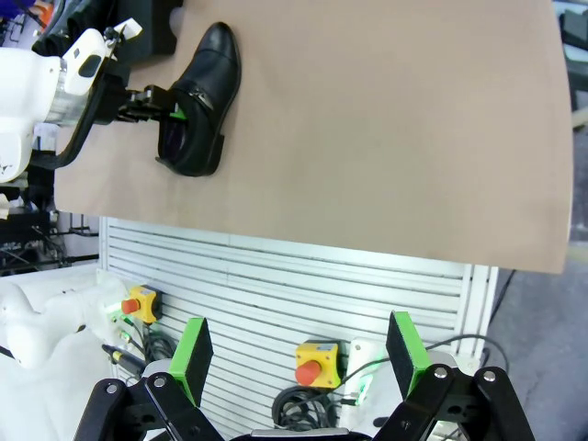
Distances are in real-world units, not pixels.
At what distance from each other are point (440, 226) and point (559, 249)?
6.71 inches

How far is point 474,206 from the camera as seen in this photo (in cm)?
37.7

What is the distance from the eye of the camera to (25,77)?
257mm

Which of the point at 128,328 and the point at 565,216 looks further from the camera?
the point at 128,328

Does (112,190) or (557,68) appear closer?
(557,68)

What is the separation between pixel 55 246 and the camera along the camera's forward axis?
2605 millimetres

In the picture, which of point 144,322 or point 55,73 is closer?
point 55,73

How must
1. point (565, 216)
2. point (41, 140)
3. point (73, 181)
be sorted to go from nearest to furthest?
point (565, 216) < point (73, 181) < point (41, 140)

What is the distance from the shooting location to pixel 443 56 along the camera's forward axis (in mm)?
374

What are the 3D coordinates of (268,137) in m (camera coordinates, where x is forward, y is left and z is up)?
(0.497, 0.037, 0.138)

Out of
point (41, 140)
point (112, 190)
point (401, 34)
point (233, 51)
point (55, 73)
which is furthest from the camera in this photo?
point (41, 140)

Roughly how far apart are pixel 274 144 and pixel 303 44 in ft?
0.541

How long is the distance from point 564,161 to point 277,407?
688 mm

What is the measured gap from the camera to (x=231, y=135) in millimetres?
527

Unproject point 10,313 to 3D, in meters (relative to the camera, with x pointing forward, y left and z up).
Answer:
(0.535, 0.633, -0.193)

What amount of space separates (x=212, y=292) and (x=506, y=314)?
1.099 meters

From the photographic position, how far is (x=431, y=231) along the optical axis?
40.4cm

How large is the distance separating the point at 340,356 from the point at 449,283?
0.813 feet

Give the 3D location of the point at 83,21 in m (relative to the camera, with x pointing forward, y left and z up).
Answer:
(0.479, 0.420, 0.412)

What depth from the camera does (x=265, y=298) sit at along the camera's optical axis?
0.677 meters

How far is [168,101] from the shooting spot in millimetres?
438

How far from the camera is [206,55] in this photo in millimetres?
481

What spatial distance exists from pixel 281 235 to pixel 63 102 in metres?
0.358
